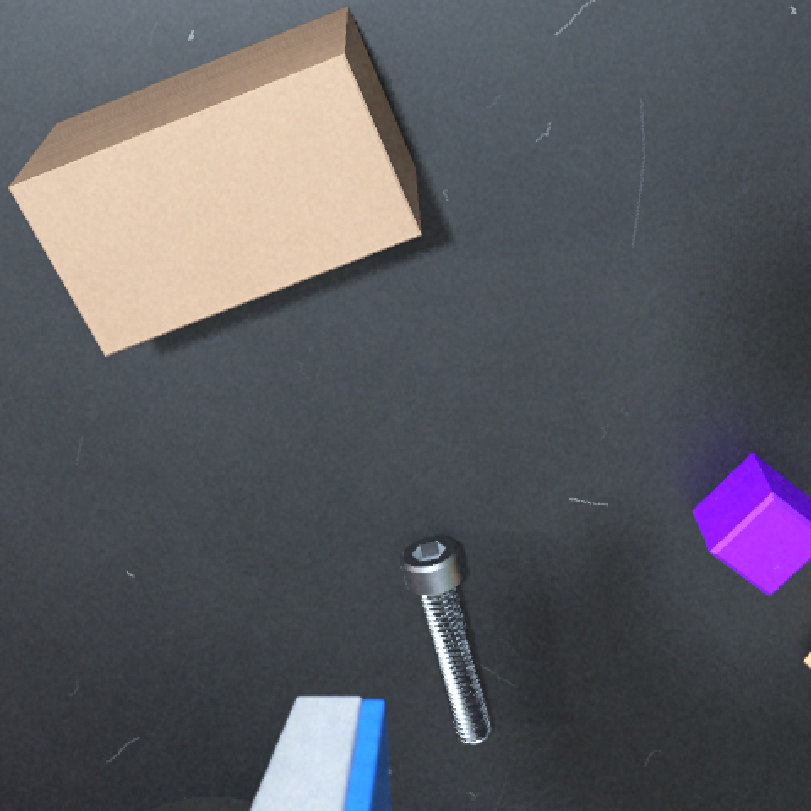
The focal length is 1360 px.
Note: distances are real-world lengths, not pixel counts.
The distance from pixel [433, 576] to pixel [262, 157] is 0.151 metres.
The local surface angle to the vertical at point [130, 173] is 90°.
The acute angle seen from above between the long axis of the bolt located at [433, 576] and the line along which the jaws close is 80°.
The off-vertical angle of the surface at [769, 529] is 90°.
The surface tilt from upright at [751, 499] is 1°.
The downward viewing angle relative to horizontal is 63°.
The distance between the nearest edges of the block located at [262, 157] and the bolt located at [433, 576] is 0.110 metres.
